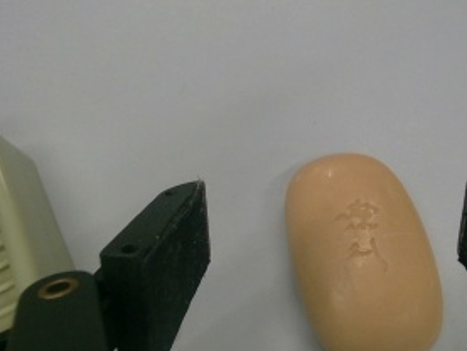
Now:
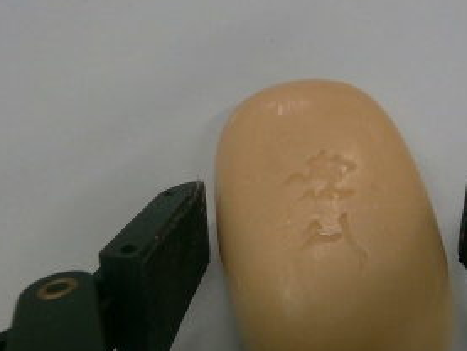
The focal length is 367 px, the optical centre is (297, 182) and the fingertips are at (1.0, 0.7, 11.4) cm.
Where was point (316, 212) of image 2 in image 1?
[355, 237]
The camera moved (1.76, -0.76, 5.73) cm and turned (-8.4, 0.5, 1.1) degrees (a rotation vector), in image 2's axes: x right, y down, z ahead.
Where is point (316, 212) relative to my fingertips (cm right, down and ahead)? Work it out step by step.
In image 1: (355, 237)
Lens distortion: small
With the camera's turn undone = (355, 237) rotated by (8.4, -0.5, -1.1) degrees = (352, 182)
Disparity in x = 352 - 316 = 36 px
Pixels from centre = 352 - 297 = 55 px
Depth = (focal length * move right - pixels from centre * move ahead) / disparity = (367 * 1.76 - 55 * 5.73) / 36 = (645.92 - 315.15) / 36 = 330.77 / 36 = 9.2 cm
Right of the camera = (x - centre x) * depth / focal length = (316 - 297) * 9.2 / 367 = 0.5 cm
Down from the camera = (y - centre y) * depth / focal length = (212 - 182) * 9.2 / 367 = 0.8 cm
From the fingertips = (right, down, depth) - fingertips = (0.5, 0.8, 9.2) - (1.0, 0.7, 11.4) = (-0.5, 0.1, -2.2) cm
Between the fingers? yes
